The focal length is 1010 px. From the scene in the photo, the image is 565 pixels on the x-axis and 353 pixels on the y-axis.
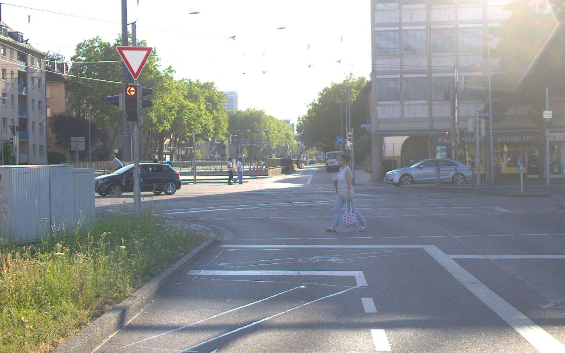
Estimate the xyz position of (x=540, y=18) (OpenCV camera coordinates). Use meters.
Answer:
(15.05, -8.90, 58.46)

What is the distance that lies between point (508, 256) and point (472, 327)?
6.79 meters

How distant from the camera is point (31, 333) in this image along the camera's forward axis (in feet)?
26.7

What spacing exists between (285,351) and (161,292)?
322 centimetres

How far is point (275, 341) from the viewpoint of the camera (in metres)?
8.51

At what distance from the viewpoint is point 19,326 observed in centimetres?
798

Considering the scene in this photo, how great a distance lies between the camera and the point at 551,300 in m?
11.0

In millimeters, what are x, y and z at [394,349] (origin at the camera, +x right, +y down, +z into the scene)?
(917, 1421, 8143)

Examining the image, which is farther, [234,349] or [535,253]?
[535,253]

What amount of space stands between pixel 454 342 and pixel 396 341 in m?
0.49

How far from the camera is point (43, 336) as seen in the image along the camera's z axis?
25.8 feet

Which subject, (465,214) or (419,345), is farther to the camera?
(465,214)

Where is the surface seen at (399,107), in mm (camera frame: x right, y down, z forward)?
(7757, -4216, 65573)

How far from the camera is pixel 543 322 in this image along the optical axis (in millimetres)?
9506

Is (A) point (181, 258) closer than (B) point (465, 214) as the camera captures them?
Yes

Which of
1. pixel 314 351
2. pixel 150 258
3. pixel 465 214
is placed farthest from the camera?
pixel 465 214

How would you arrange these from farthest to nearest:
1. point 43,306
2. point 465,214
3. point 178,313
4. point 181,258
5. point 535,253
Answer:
point 465,214
point 535,253
point 181,258
point 178,313
point 43,306

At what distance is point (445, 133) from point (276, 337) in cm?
5580

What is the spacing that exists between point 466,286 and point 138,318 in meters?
4.45

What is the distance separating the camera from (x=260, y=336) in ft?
28.6

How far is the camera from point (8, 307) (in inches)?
341

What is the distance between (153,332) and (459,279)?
521cm

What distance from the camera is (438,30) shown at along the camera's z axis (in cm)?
6514
